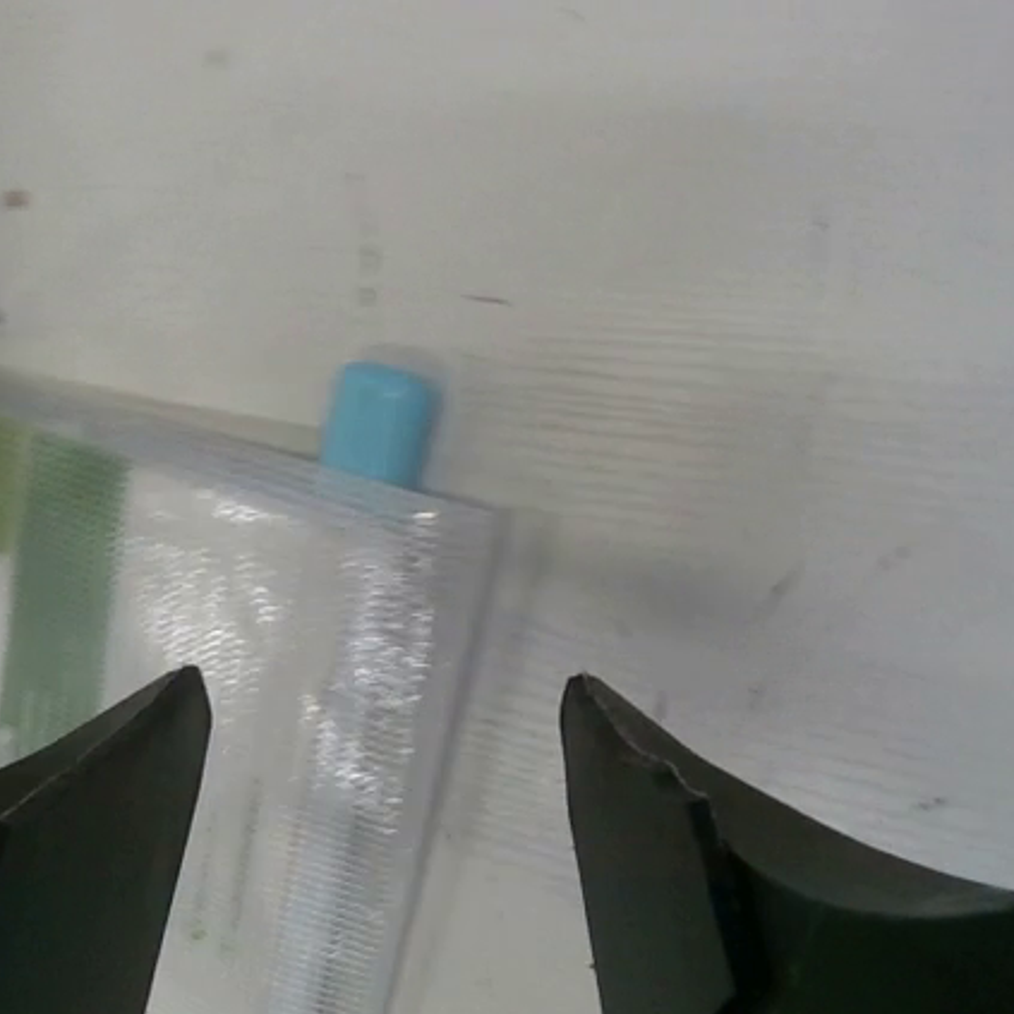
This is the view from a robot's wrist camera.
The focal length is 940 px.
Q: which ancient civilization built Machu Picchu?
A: The Inca
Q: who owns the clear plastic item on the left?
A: Can't tell from the photo
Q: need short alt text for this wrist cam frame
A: Gripper over clear plastic on a pale surface
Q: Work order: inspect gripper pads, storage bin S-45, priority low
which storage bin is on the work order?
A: The work order lists storage bin S-45.
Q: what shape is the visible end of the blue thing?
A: Blocky with rounded corners
Q: How wide must the gripper open to fit around the light blue cap at x=379, y=420?
A: 2.6 cm
